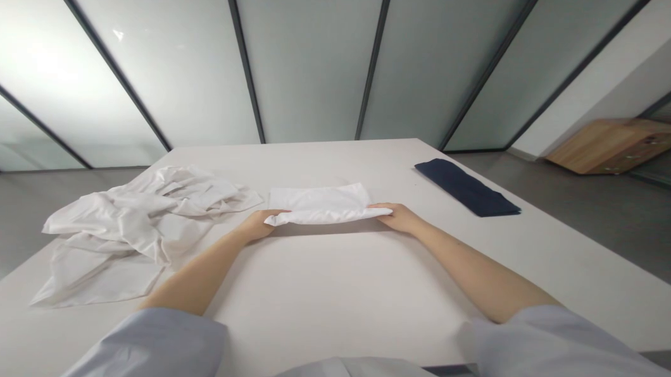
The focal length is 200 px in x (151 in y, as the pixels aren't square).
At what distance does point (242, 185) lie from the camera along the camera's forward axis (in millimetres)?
576

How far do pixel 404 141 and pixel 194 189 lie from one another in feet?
3.095

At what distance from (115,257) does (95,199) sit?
200 mm

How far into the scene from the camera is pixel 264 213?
0.413 m

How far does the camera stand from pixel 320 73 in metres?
1.739

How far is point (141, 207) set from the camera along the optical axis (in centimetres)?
36.1

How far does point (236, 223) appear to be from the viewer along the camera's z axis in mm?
463

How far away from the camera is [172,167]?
0.524 m

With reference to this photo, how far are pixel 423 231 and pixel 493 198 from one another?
346 mm

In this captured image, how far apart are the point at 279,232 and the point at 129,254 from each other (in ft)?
1.065

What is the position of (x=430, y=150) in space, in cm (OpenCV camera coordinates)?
(39.7, -20.9, 95.1)

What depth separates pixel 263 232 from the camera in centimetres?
38.9

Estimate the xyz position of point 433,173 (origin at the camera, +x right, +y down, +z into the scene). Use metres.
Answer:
(0.322, -0.064, 0.736)

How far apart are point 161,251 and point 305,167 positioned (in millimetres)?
562

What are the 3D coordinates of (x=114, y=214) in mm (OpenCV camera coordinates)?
(-470, 72, 344)

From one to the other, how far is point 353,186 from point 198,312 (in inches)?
19.81

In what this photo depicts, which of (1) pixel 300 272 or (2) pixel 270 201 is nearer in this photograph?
(1) pixel 300 272

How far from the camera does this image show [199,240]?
1.274ft

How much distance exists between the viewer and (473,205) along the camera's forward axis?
0.604m
